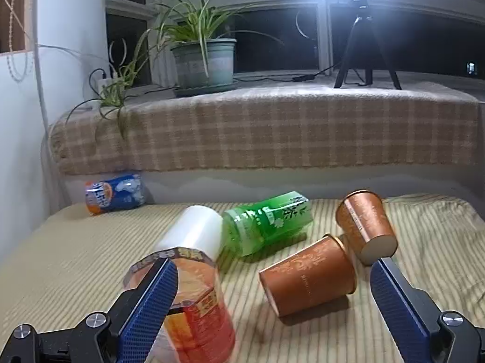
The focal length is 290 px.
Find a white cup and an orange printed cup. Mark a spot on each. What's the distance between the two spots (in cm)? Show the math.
White cup: pixel (192, 228), depth ~ 32.5 cm
Orange printed cup: pixel (198, 329), depth ~ 19.1 cm
Offset across the image ~ 6.9 cm
Depth offset = 32.5 - 19.1 = 13.4 cm
Distance = sqrt(offset across the image**2 + depth offset**2) = sqrt(6.9**2 + 13.4**2) = 15.1 cm
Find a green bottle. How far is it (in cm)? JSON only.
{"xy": [268, 221], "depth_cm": 36.8}
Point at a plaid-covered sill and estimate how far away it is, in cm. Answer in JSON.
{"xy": [271, 128], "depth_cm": 48.7}
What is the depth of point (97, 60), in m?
0.688
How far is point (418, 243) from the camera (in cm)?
35.9
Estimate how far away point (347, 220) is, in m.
0.366
